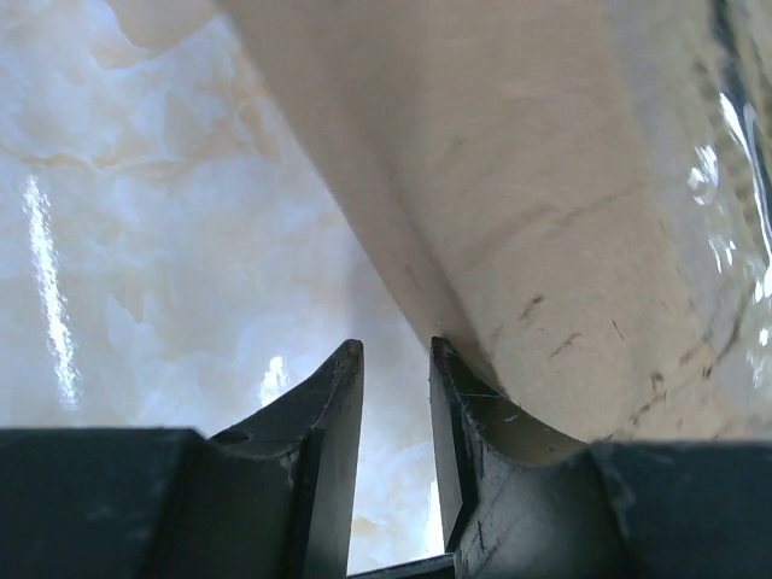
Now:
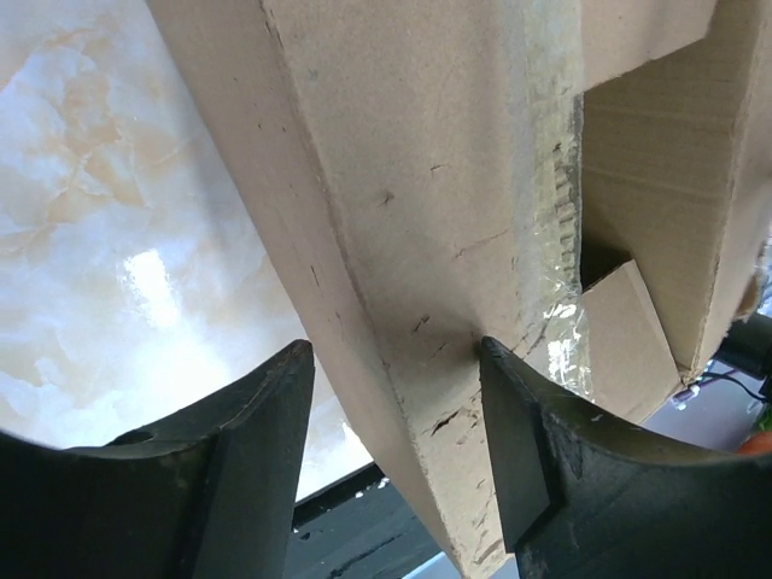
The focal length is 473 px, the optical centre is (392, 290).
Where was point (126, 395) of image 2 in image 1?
[213, 360]
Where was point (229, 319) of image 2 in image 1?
[334, 305]
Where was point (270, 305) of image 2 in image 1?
[378, 302]
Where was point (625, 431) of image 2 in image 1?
on the gripper
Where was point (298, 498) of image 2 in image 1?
[363, 569]
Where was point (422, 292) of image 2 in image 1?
moved
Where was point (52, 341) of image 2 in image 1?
[163, 277]
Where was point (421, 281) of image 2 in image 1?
moved
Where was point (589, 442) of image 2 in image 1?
on the gripper
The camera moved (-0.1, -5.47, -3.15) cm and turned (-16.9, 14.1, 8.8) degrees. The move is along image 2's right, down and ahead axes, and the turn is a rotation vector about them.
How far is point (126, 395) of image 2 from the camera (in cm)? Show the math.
Same point in image 1: (213, 360)
Lens distortion: small
Corrected for the turn = (213, 360) rotated by (16.9, -14.1, -8.8) degrees = (69, 259)
Disparity in y = 259 - 395 = -136 px
Pixels from centre = 259 - 290 = -31 px
Depth = (focal length * move down - pixels from centre * move ahead) / disparity = (473 * (-5.47) - (-31) * (-3.15)) / (-136) = (-2587.31 - 97.65) / (-136) = -2684.96 / (-136) = 19.7 cm
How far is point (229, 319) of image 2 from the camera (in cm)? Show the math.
Same point in image 1: (334, 305)
Lens distortion: small
Corrected for the turn = (334, 305) rotated by (16.9, -14.1, -8.8) degrees = (197, 178)
Disparity in y = 178 - 319 = -141 px
Pixels from centre = 178 - 290 = -112 px
Depth = (focal length * move down - pixels from centre * move ahead) / disparity = (473 * (-5.47) - (-112) * (-3.15)) / (-141) = (-2587.31 - 352.8) / (-141) = -2940.11 / (-141) = 20.9 cm
